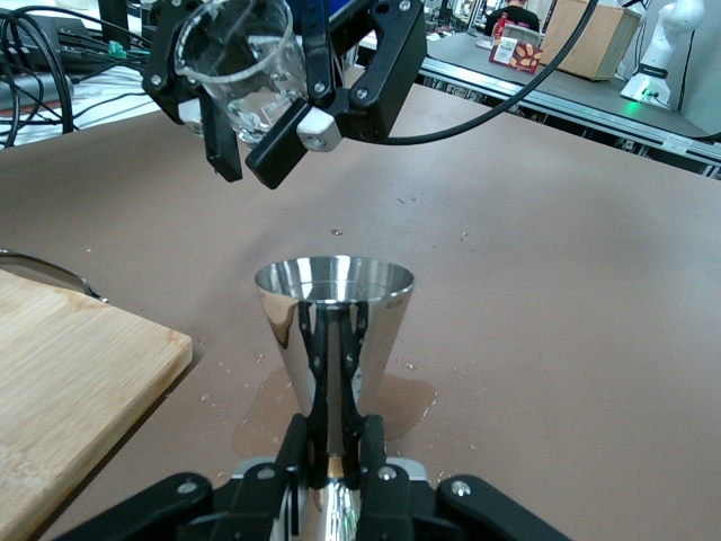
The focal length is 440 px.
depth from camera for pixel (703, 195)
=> about 86.0 centimetres
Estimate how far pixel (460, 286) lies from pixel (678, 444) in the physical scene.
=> about 19.0 centimetres
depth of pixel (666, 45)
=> about 192.0 centimetres
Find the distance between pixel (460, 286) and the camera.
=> about 38.8 centimetres
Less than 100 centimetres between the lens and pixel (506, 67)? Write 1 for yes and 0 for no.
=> 0
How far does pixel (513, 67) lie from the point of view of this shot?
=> about 195.7 centimetres
